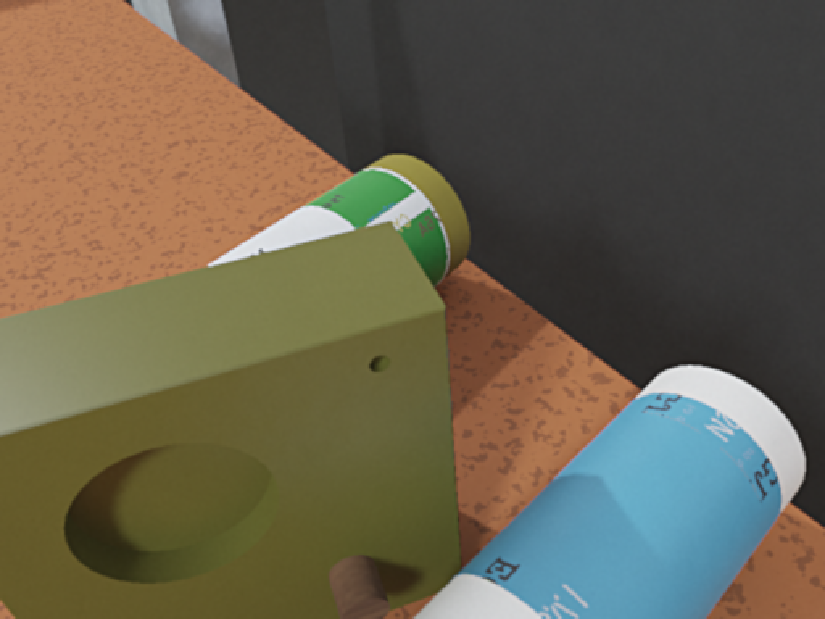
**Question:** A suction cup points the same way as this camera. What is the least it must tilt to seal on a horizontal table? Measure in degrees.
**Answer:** 51 deg.

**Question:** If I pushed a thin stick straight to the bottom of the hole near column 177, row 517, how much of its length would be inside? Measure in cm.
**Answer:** 1 cm.

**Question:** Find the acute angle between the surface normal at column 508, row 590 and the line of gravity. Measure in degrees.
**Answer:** 13 deg.

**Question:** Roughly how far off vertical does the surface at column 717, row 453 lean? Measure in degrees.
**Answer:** 68 deg.

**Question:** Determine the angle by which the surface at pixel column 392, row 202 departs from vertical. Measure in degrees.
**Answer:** 63 deg.

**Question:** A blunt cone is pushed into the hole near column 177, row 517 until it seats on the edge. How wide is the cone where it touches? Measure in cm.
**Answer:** 5 cm.

